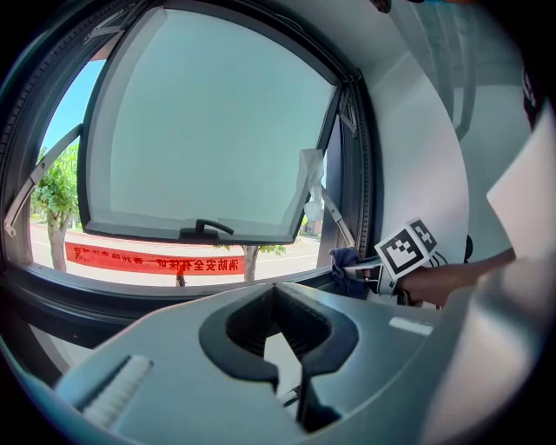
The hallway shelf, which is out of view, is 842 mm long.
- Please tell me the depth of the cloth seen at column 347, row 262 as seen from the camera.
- 274 millimetres
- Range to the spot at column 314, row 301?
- 74 millimetres
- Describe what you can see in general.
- A dark-framed window is propped open above your gripper, with trees and a red banner outside, while an arm and a black-and-white square marker are visible on the right.
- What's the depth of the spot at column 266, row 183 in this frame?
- 462 millimetres
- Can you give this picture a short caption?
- A gripper's view of an open window with daylight and greenery outside.
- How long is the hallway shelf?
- 842 mm
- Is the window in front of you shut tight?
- No, the window is tilted open.
